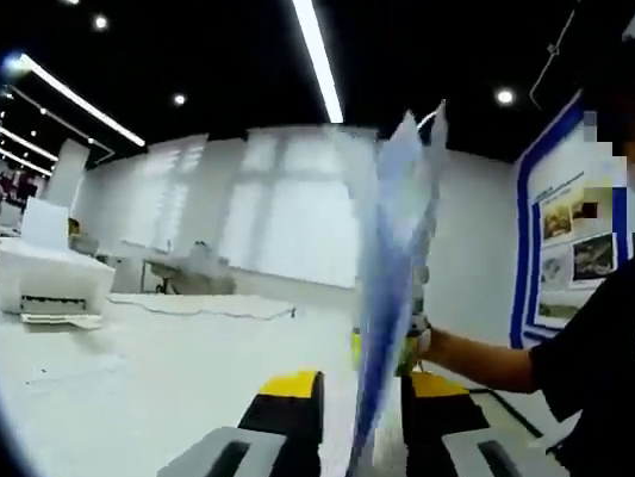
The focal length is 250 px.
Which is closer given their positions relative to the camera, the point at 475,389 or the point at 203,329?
the point at 203,329

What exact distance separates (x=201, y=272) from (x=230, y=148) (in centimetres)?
172.6

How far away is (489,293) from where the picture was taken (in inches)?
76.20

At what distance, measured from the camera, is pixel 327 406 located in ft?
1.236

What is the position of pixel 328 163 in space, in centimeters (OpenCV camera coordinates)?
(10.2, -81.9, 270.6)

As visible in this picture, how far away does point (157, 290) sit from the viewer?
8.639 feet

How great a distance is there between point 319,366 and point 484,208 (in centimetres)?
234.9

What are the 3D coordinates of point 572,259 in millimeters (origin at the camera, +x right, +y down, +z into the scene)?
(1650, 98, 1013)

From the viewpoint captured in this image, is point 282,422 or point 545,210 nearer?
point 282,422

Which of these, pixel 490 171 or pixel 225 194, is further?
pixel 225 194

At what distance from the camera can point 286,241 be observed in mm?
2624

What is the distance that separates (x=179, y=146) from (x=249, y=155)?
1.514 meters

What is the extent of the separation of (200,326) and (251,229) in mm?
2063

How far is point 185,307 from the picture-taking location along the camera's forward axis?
97.0cm

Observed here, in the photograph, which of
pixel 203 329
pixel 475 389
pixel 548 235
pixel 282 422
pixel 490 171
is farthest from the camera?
pixel 490 171

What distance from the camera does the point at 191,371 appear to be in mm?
402

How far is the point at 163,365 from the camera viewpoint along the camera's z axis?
385 mm

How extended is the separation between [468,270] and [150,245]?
4.011 metres

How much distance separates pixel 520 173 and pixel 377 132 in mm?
1659

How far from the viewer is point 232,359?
1.743 feet

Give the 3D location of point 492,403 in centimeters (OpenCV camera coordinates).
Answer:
(149.8, 146.2, 147.2)

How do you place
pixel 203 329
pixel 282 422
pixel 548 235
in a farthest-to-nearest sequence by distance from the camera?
pixel 548 235 > pixel 203 329 > pixel 282 422

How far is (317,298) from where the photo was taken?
2420 mm
